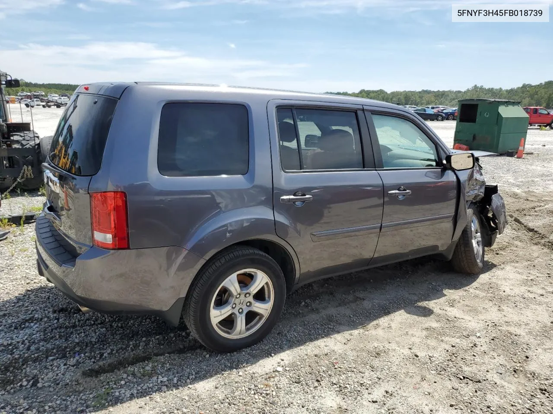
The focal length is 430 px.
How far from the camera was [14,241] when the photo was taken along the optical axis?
534cm

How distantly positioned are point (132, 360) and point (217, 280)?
84cm

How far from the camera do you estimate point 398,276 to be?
185 inches

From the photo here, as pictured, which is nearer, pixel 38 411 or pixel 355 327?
pixel 38 411

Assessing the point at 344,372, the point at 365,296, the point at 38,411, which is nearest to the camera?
the point at 38,411

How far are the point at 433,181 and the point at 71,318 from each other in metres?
3.38

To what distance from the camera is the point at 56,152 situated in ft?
10.4

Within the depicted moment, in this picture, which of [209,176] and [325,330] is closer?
[209,176]

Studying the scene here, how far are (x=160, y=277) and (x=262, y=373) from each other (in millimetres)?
948

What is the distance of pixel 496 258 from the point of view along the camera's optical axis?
17.3ft

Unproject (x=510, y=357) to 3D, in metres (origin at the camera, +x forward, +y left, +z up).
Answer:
(3.17, -1.71, -1.10)

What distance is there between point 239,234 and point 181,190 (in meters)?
0.50

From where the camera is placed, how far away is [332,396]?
2715 mm

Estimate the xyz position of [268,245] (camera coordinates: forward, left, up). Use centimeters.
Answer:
(325, 6, -29)

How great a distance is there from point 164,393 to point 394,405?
1417 mm

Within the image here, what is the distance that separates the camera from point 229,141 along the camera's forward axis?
297cm

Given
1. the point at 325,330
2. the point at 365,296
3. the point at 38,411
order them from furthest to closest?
1. the point at 365,296
2. the point at 325,330
3. the point at 38,411

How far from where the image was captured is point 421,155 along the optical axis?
165 inches

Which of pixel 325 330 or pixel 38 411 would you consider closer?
pixel 38 411

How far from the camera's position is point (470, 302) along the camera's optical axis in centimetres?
407

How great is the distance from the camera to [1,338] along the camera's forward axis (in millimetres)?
3203

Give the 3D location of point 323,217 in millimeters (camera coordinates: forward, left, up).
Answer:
(3350, -363, -85)

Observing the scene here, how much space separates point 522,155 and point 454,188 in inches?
534
